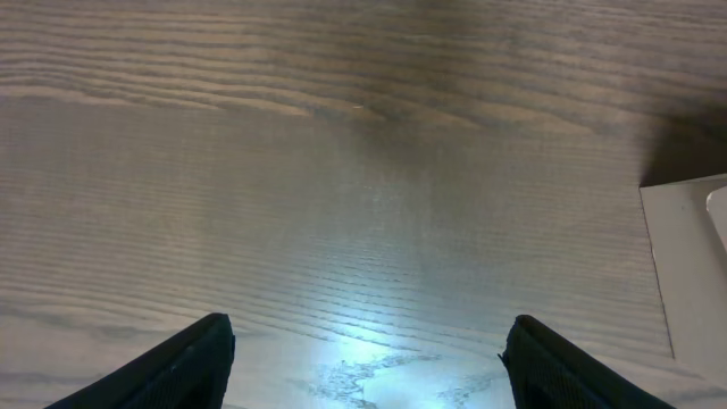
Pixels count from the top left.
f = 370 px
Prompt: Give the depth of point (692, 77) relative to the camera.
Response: 27.8 cm, roughly.

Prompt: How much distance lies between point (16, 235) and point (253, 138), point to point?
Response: Best guess: 23.2 cm.

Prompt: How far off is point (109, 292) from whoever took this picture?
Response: Maybe 31.5 cm.

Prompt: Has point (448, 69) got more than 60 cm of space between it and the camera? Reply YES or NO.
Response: NO

